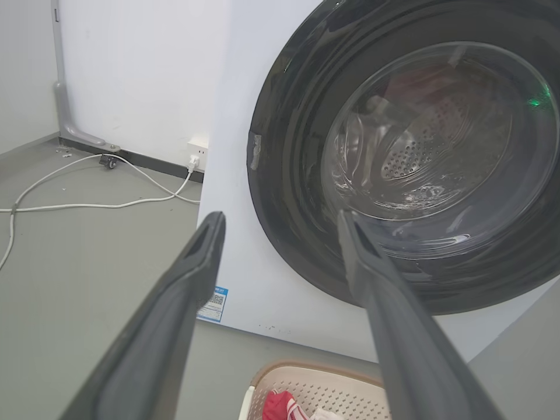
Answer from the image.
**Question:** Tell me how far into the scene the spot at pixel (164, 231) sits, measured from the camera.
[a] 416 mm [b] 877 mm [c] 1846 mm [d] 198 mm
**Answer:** b

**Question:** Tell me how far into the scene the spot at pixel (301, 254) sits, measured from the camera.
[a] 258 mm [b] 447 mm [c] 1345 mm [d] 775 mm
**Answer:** b

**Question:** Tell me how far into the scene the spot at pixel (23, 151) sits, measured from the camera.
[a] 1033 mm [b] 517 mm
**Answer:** a

